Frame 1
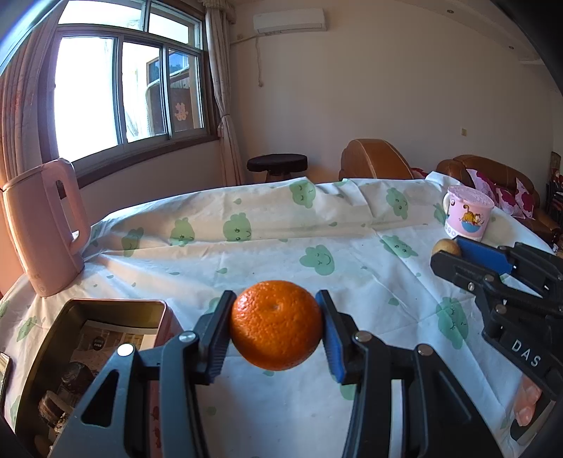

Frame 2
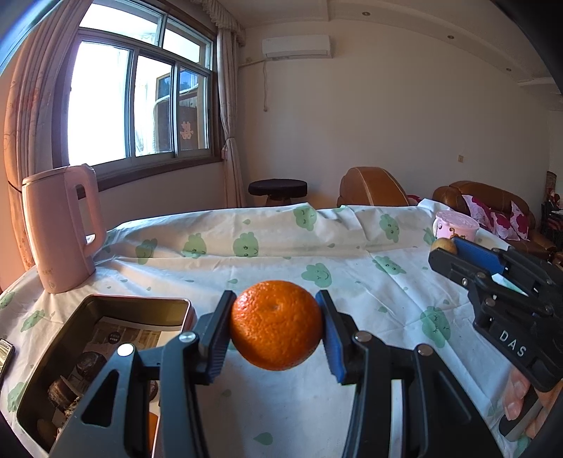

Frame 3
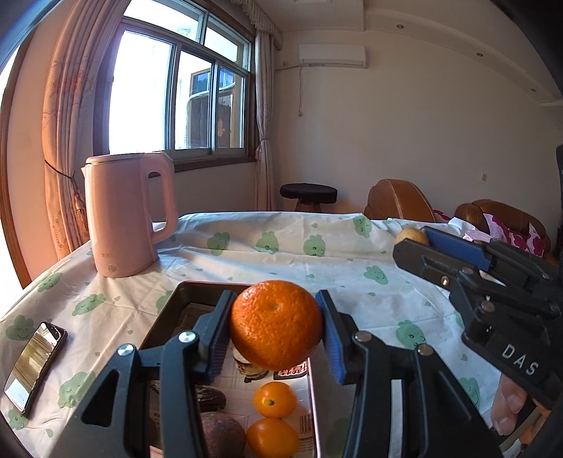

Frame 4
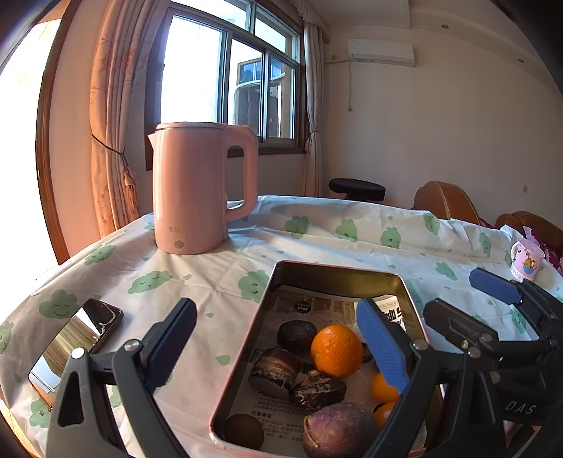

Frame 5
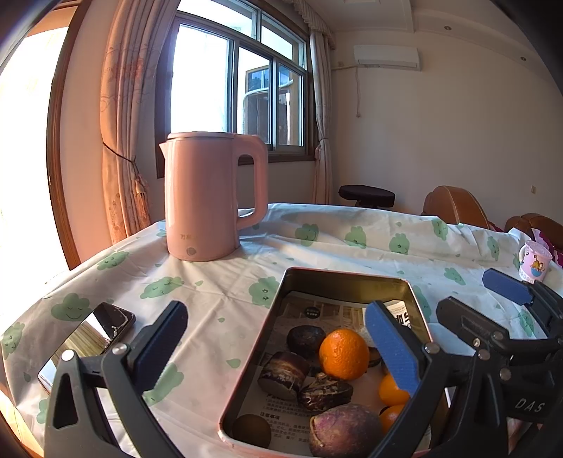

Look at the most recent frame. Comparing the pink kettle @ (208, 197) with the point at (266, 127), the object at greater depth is the point at (266, 127).
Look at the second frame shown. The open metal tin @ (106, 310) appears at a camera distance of 0.19 meters.
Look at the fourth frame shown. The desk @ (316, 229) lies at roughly 0.39 meters from the camera.
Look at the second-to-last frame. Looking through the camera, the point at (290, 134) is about 2.10 meters away.
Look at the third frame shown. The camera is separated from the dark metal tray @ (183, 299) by 0.25 meters.
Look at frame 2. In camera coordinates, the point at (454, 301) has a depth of 0.22 meters.
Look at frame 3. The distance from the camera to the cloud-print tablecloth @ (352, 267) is 0.38 meters.
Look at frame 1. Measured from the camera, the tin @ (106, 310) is 0.16 meters away.
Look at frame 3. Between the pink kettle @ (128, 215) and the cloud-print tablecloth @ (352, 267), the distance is 0.41 meters.
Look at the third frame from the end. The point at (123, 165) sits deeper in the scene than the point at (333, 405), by 0.12 meters.
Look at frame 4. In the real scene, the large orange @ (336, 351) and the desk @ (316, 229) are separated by 0.28 meters, point to point.
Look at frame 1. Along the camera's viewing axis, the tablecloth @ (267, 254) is 0.29 meters out.
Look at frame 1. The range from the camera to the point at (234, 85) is 1.99 meters.
